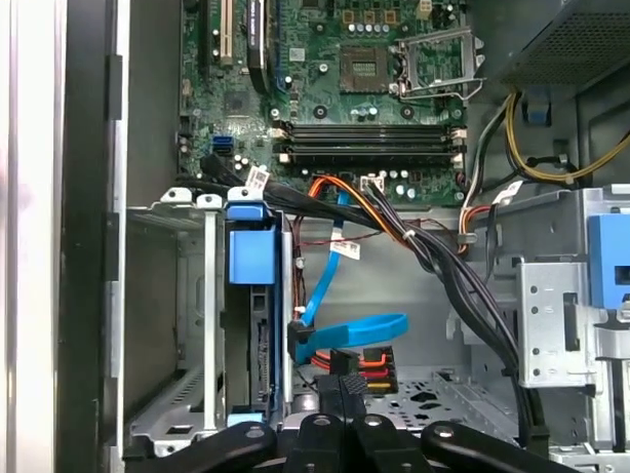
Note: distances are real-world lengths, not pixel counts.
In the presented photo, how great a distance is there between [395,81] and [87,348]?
303 millimetres

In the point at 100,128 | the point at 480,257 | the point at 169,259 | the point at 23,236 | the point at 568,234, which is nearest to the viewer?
the point at 100,128

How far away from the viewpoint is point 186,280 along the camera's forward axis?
0.352 metres

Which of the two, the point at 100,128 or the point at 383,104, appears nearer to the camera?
the point at 100,128

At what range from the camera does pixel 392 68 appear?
1.153 ft

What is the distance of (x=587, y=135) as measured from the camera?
353 millimetres

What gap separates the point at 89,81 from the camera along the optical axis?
18.7 centimetres

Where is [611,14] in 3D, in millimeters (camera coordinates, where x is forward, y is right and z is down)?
(233, 170, -128)

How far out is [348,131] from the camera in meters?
0.341

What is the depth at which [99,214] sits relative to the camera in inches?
7.26

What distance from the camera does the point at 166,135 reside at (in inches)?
11.89

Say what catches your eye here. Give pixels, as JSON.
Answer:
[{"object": "blue data cable", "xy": [357, 330]}]

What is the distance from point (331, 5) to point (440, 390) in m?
0.333

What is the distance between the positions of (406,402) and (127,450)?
0.636 feet

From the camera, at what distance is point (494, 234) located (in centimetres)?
28.0

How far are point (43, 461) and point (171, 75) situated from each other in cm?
34.4

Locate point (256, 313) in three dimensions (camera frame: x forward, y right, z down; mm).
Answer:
(204, -30, 39)

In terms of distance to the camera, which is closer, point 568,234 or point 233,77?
point 568,234
